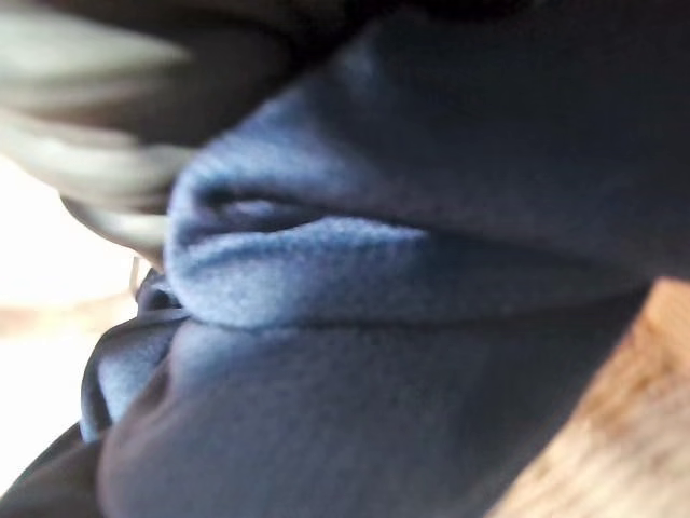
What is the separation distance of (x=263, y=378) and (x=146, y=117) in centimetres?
5.8

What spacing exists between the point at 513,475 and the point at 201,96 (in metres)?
0.10

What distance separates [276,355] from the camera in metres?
0.06

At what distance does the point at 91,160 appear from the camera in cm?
8.1

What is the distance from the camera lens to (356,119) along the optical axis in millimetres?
62

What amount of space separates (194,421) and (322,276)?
0.04 metres

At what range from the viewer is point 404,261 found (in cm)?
6.2

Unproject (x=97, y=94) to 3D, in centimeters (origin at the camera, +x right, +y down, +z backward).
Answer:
(-4.6, -3.6, -6.7)

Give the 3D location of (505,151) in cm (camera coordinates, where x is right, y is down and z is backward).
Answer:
(3.0, -2.1, -5.8)

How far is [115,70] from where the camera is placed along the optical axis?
6.8 cm

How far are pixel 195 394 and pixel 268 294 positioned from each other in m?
0.02

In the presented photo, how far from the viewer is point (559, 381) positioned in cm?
6.1

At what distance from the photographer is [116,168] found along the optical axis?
0.08 metres

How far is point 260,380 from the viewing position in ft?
0.21
